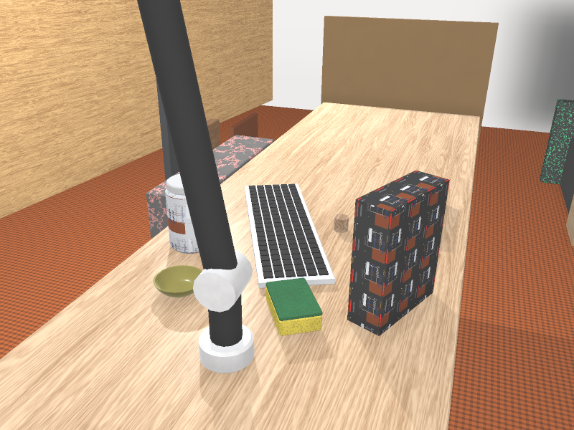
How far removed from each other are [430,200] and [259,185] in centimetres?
57.1

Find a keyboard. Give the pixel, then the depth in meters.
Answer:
(285, 236), 1.041 meters

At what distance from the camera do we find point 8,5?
295.9 cm

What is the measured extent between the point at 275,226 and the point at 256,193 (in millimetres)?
178

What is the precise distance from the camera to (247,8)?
516.2 cm

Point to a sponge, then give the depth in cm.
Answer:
[293,307], 80.0 cm

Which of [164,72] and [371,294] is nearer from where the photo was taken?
[164,72]

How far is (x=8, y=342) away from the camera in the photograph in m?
2.143

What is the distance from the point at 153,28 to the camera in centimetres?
55.9

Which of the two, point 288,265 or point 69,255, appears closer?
point 288,265

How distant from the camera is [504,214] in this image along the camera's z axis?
3299mm

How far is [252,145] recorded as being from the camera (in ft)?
7.884

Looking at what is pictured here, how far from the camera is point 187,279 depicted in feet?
3.011

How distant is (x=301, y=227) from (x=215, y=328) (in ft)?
1.355

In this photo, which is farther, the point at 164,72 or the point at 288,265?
the point at 288,265

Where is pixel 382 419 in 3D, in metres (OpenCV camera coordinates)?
(0.115, 0.247, 0.648)

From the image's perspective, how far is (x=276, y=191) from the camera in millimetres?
1246

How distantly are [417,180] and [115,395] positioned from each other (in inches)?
20.18

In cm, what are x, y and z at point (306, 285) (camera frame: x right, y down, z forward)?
(3.0, 11.2, 85.4)
